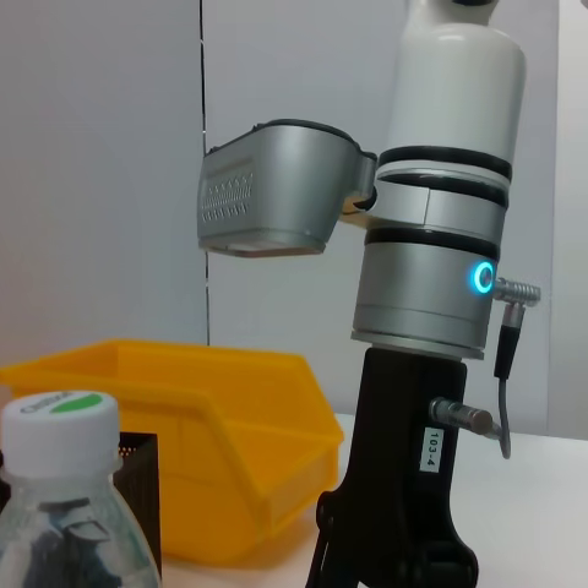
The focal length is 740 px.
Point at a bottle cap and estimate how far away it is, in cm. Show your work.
Position in the image: (58, 434)
Edges: (1, 434), (118, 434)
Span in the image = 118 - 1 = 117 px
Physical span ≈ 3.2 cm
Depth = focal length × physical span / span in the image = 740 × 3.2 / 117 = 20.2 cm
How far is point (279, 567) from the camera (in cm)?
49.4
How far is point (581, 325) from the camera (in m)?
2.418
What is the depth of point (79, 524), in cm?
21.0
